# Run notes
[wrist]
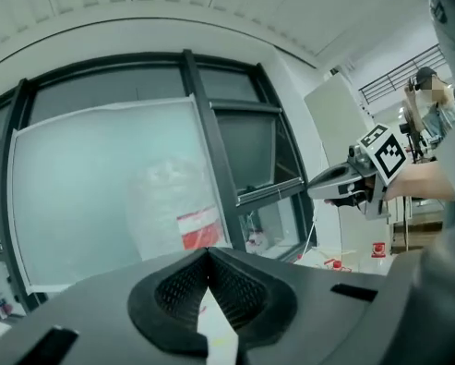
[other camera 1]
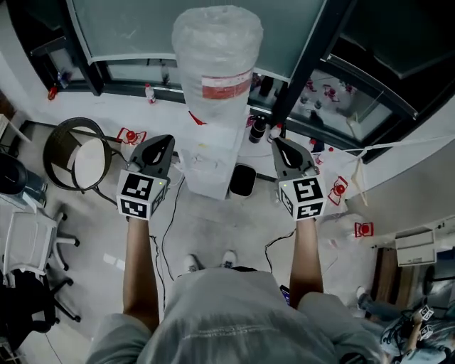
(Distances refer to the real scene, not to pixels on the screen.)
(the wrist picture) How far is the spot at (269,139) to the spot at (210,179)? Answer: 875mm
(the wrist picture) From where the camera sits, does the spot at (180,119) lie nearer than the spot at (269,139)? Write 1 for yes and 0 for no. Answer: 1
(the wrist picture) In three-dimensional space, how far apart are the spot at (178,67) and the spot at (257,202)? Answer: 1481mm
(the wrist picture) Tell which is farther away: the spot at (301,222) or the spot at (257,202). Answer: the spot at (301,222)
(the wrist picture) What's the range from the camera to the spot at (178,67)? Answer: 1104mm
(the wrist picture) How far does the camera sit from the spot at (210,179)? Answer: 1002mm
